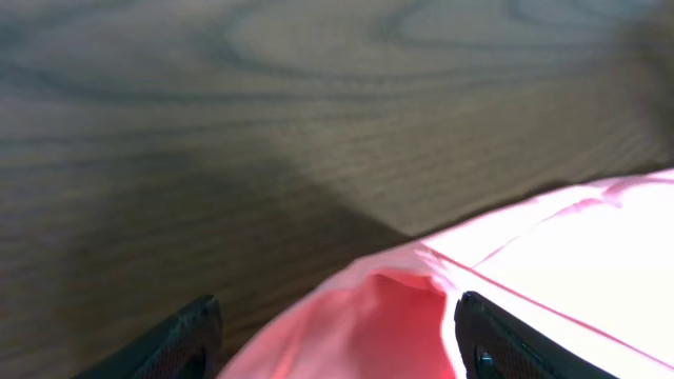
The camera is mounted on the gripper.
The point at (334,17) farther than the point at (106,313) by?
~90 mm.

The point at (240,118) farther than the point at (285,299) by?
~22 mm.

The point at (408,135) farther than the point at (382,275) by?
~42 mm.

